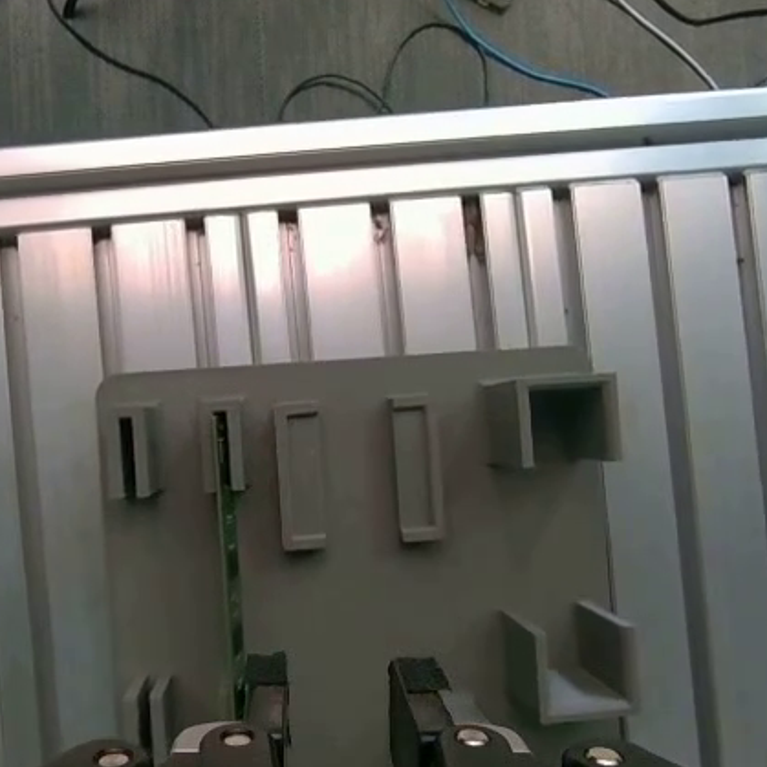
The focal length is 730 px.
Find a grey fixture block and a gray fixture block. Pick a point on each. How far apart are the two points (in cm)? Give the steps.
Grey fixture block: pixel (595, 689), depth ~ 27.5 cm
Gray fixture block: pixel (546, 420), depth ~ 30.2 cm
Offset across the image ~ 10.3 cm
Depth offset = 30.2 - 27.5 = 2.7 cm
Straight-line distance = sqrt(offset across the image**2 + depth offset**2) = sqrt(10.3**2 + 2.7**2) = 10.6 cm
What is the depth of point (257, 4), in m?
1.148
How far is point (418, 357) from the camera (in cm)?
30.2
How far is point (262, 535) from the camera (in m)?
0.297
